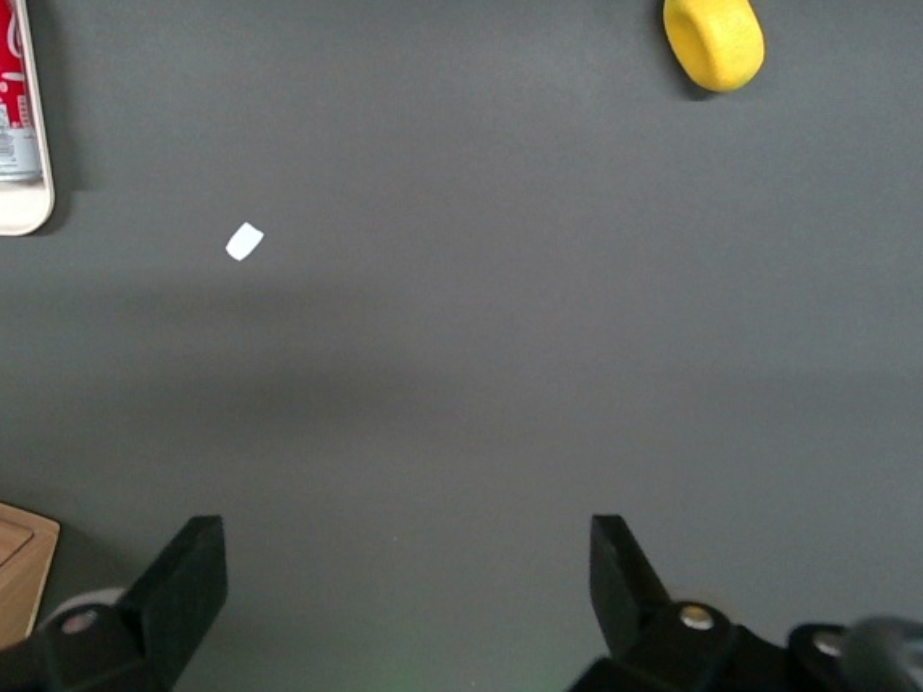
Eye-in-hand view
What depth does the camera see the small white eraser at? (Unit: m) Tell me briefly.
0.482 m.
